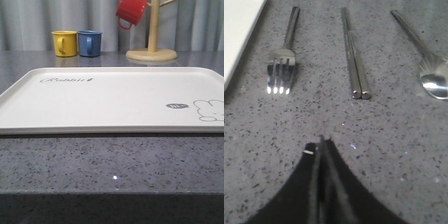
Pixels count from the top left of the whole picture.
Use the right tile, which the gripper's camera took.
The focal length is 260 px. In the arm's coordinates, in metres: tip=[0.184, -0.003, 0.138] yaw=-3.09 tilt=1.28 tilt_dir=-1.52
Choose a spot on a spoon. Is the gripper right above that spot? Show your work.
Spoon: pixel (429, 59)
Spot straight below the gripper: (324, 204)
Error right in the picture: about 0.107 m
Error up in the picture: about 0.147 m
Picture right, in the arm's axes = (cos(yaw), sin(yaw)) = (cos(-3.09), sin(-3.09)) = (-0.999, -0.052)
Picture up, in the arm's axes = (-sin(yaw), cos(yaw)) = (0.052, -0.999)
Move = error right * picture right + error up * picture up = 0.107 * (-0.999, -0.052) + 0.147 * (0.052, -0.999) = (-0.099, -0.152) m
New position = tip + move = (0.184, -0.003) + (-0.099, -0.152) = (0.085, -0.155) m
Length of the move = sqrt((-0.099)^2 + (-0.152)^2) = 0.181 m
Lined up (within 0.02 m)? 0.181 >= 0.02, so no
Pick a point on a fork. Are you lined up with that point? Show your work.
Fork: pixel (283, 57)
Spot straight below the gripper: (324, 204)
Error right in the picture: about -0.032 m
Error up in the picture: about 0.124 m
Picture right, in the arm's axes = (cos(yaw), sin(yaw)) = (cos(-3.09), sin(-3.09)) = (-0.999, -0.052)
Picture up, in the arm's axes = (-sin(yaw), cos(yaw)) = (0.052, -0.999)
Move = error right * picture right + error up * picture up = -0.032 * (-0.999, -0.052) + 0.124 * (0.052, -0.999) = (0.038, -0.122) m
New position = tip + move = (0.184, -0.003) + (0.038, -0.122) = (0.222, -0.125) m
Length of the move = sqrt(0.038^2 + (-0.122)^2) = 0.128 m
Lined up (within 0.02 m)? 0.128 >= 0.02, so no
